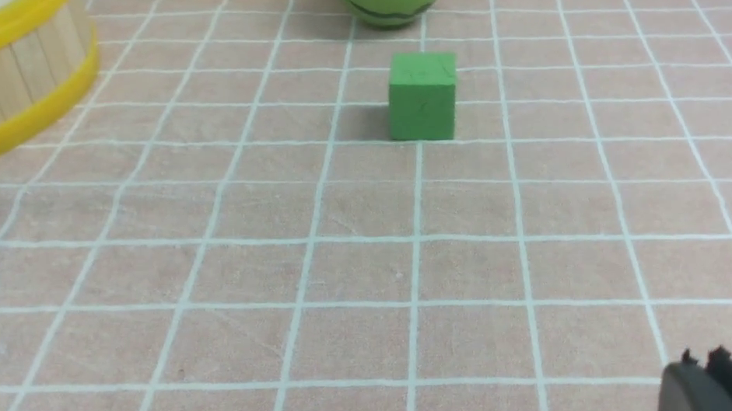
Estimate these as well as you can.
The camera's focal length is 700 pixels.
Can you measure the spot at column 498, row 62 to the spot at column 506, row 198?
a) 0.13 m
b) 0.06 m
a) 0.13 m
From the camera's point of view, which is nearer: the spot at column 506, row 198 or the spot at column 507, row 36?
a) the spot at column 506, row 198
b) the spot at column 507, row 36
a) the spot at column 506, row 198
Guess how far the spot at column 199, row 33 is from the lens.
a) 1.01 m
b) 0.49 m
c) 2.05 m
b) 0.49 m
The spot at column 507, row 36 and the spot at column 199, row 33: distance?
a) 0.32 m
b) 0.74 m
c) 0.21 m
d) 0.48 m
c) 0.21 m
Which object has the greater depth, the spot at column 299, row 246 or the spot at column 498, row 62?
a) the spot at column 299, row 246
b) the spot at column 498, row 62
b) the spot at column 498, row 62
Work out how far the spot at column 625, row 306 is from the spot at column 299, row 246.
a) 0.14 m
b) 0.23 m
a) 0.14 m
